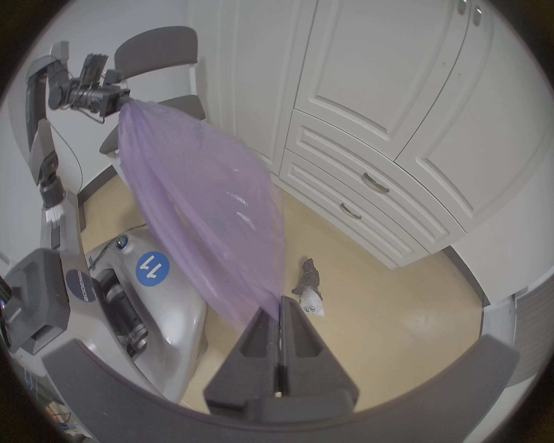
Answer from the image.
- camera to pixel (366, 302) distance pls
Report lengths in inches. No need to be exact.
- Roughly 23 inches
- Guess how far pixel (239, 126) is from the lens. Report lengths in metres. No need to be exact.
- Roughly 0.70 metres
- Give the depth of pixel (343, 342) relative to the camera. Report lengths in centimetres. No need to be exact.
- Roughly 48 centimetres
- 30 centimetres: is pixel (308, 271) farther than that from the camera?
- Yes
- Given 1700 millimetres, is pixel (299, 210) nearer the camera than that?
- Yes
